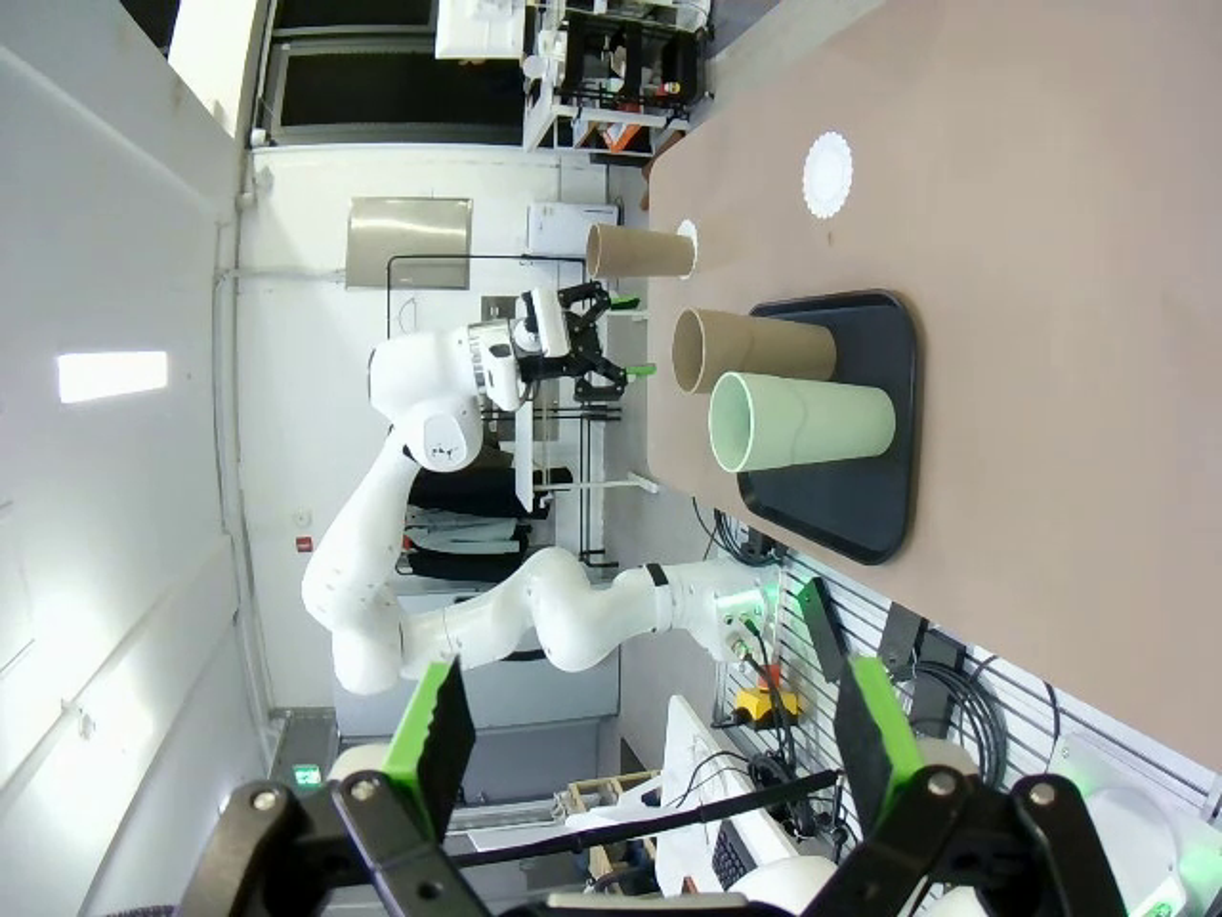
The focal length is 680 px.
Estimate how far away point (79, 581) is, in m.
2.103
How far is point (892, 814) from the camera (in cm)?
8.3
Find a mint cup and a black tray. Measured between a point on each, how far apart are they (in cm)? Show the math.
Mint cup: pixel (770, 421), depth ~ 55.0 cm
Black tray: pixel (846, 505), depth ~ 68.3 cm
Gap in the image plane ~ 13.7 cm
Depth gap = 68.3 - 55.0 = 13.3 cm
Distance = sqrt(gap in the image plane**2 + depth gap**2) = sqrt(13.7**2 + 13.3**2) = 19.1 cm
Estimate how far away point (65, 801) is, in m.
1.652
